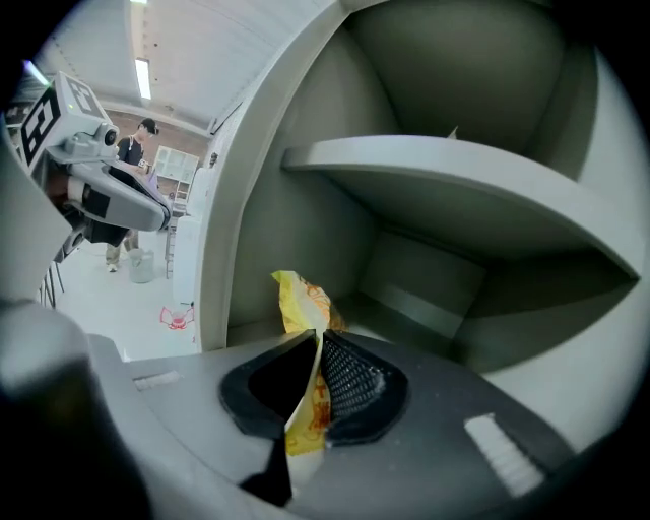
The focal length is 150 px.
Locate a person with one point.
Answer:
(125, 151)

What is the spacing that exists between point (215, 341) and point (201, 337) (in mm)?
15

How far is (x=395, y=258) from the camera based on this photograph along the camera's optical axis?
0.396 m

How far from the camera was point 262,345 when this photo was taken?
0.076 m

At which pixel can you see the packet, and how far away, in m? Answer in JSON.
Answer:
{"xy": [302, 306], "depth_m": 0.126}

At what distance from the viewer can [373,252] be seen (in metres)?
0.428

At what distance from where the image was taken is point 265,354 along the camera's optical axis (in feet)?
0.220

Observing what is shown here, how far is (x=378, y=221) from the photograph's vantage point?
377 millimetres

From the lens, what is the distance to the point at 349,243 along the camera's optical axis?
303mm

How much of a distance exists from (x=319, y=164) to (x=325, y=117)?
0.341ft

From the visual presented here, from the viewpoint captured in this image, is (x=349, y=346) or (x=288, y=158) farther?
(x=288, y=158)

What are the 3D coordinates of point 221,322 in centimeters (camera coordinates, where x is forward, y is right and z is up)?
(11.6, -9.1, -5.9)

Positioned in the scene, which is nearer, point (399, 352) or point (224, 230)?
point (399, 352)

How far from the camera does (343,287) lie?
36.2 centimetres

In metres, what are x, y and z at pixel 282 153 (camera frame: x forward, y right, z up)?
(0.132, -0.040, 0.101)

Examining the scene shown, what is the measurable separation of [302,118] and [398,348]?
0.700 feet

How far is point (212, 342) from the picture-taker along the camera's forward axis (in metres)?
0.114

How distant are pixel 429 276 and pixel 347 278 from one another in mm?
210

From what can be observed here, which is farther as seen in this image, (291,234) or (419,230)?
(419,230)
